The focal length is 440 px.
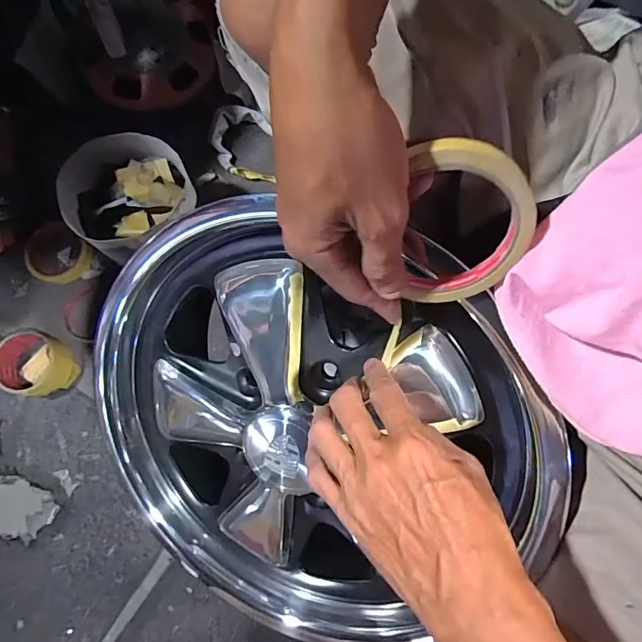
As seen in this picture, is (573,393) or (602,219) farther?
(573,393)

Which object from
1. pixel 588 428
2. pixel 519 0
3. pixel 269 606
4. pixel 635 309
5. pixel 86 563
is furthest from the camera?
pixel 86 563

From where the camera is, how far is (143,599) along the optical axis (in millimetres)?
568

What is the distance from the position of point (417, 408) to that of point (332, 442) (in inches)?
3.84

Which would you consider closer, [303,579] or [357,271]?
[357,271]

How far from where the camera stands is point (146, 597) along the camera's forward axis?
56.8 centimetres

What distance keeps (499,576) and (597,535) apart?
125mm

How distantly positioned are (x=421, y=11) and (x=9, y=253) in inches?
26.41

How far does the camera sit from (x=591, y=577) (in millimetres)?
283

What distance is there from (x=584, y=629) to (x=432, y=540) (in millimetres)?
129

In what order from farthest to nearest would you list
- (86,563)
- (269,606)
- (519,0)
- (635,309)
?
(86,563)
(269,606)
(519,0)
(635,309)

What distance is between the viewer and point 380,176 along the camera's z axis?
0.196 meters

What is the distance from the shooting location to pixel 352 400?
0.285 meters

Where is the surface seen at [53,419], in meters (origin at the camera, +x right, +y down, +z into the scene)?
(-0.376, 0.138, 0.622)

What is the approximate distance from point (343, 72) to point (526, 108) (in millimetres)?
175

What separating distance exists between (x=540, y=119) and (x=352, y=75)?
7.17 inches

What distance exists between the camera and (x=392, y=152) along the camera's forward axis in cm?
19.4

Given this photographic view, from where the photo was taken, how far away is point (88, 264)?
0.671 metres

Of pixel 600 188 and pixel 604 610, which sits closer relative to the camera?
pixel 600 188

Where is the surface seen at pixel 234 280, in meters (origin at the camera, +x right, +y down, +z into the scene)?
(-0.073, -0.034, 0.376)

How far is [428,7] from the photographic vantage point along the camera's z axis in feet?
0.862

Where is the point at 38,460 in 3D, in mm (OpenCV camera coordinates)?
(-388, 192, 609)

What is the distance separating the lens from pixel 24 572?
0.579m
